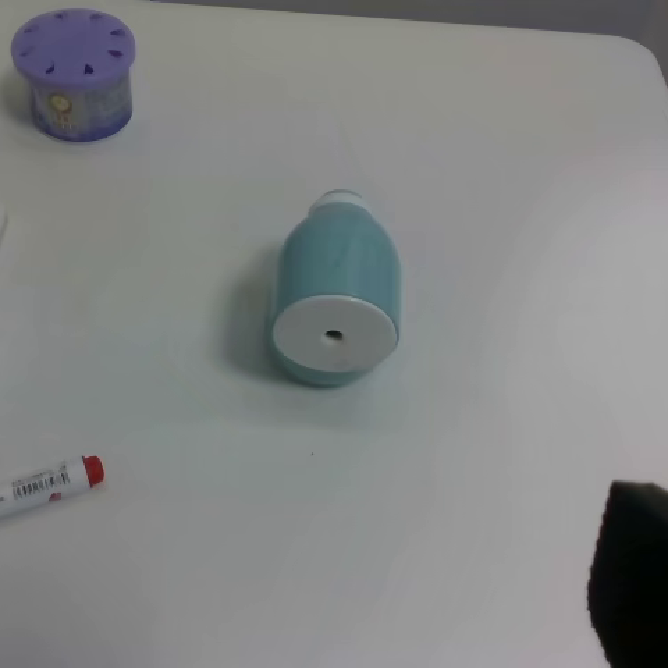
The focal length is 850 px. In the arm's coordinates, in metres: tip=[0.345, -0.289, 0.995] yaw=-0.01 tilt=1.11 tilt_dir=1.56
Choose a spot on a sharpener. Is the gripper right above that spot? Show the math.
Sharpener: at (336, 292)
Spot straight below the gripper: below the picture
Offset right in the picture ≈ 0.048 m
Offset up in the picture ≈ 0.200 m
Picture right, in the arm's axes = (cos(yaw), sin(yaw)) = (cos(-0.01), sin(-0.01)) = (1.000, -0.010)
Picture up, in the arm's axes = (-sin(yaw), cos(yaw)) = (0.010, 1.000)
Move = offset right × picture right + offset up × picture up = 0.048 × (1.000, -0.010) + 0.200 × (0.010, 1.000) = (0.050, 0.200) m
Target = tip + move = (0.345, -0.289) + (0.050, 0.200) = (0.395, -0.089) m
Length of the move = √(0.050² + 0.200²) = 0.206 m
Lined up (within 0.02 m)? 0.206 ≥ 0.02, so no
